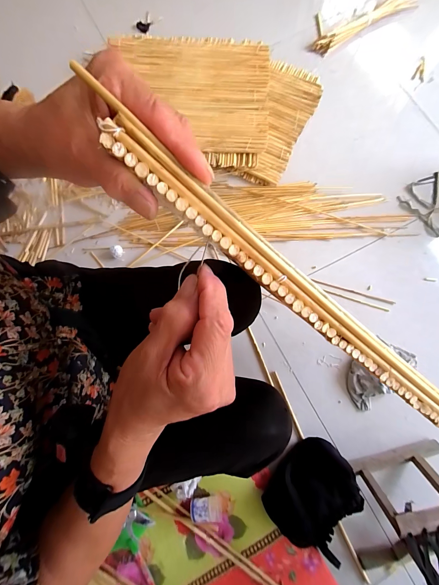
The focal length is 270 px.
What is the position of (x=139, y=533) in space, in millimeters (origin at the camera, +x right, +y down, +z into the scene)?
(-210, 634, 647)

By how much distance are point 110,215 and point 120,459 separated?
2.681 ft

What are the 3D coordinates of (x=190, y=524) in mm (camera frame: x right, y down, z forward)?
(-75, 596, 640)

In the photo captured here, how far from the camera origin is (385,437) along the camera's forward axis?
2.295ft

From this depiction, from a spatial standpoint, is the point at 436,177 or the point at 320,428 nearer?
the point at 320,428

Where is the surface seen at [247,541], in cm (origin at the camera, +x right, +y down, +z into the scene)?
(6.9, 63.5, 63.8)

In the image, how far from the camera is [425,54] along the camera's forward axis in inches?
41.00

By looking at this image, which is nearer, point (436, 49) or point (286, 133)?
point (286, 133)

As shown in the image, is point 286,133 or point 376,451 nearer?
point 376,451

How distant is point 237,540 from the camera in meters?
0.632

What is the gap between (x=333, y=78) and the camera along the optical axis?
104.3 centimetres

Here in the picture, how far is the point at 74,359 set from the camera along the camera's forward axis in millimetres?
317

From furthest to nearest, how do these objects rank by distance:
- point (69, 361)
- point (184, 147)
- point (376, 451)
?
point (376, 451) → point (69, 361) → point (184, 147)

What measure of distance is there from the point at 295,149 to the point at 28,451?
1.006 meters

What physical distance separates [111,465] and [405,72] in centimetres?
137.9

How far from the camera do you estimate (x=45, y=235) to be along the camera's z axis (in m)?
0.811

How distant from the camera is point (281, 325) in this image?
31.93 inches

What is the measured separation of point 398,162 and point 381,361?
3.065 feet

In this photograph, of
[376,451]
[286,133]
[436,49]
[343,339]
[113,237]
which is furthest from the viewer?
[436,49]

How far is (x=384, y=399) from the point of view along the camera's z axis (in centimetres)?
72.5

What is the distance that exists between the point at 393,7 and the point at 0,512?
1.628m

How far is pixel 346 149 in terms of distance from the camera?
918 mm

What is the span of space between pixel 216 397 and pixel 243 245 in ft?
0.318
